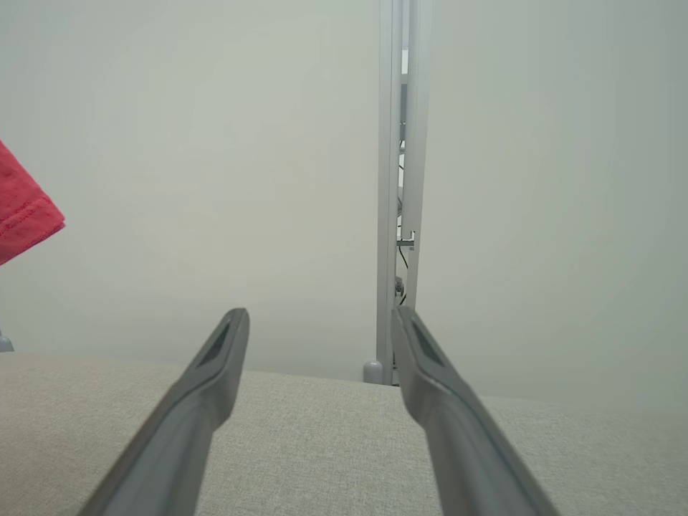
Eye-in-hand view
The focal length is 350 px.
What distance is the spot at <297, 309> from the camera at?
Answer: 0.692 meters
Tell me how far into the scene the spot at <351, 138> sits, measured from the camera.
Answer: 0.609 meters
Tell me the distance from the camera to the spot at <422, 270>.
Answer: 0.651 meters
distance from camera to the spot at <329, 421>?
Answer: 0.338 meters
